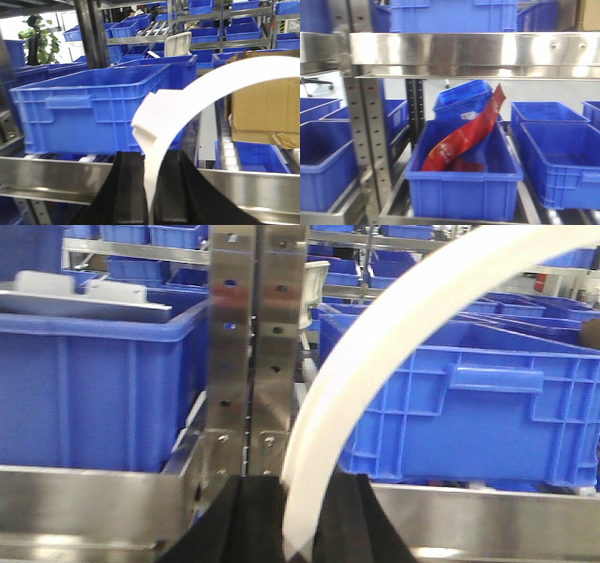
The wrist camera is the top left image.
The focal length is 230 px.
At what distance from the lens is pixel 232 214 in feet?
0.226

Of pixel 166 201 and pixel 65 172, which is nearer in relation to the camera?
pixel 166 201

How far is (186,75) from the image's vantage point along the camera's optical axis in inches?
36.39

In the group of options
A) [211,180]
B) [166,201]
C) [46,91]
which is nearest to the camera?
[166,201]

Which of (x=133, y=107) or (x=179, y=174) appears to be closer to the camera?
(x=179, y=174)

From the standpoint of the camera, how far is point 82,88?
49.9 cm

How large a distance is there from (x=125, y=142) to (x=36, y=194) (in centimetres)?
23.8

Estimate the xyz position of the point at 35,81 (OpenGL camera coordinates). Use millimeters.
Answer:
(-476, 102, -977)

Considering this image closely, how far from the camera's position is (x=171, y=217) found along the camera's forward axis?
0.077m

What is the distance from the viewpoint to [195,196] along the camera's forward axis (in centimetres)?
7.8

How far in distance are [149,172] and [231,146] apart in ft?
1.586

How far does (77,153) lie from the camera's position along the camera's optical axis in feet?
1.809

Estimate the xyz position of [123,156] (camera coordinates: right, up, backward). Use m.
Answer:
(-0.012, -0.024, -0.108)

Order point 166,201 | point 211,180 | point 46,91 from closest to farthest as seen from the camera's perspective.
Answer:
point 166,201
point 211,180
point 46,91

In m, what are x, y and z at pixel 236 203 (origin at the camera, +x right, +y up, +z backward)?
(0.163, -0.181, -0.431)

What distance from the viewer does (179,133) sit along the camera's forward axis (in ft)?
1.909

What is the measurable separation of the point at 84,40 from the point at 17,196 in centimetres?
64.6

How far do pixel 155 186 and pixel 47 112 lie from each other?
1.632 ft

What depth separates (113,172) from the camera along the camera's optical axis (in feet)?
0.319

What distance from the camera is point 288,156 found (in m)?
0.499

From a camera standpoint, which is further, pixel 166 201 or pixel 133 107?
pixel 133 107

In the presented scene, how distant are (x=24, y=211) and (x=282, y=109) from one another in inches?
26.70

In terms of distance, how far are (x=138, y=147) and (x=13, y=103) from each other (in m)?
0.376
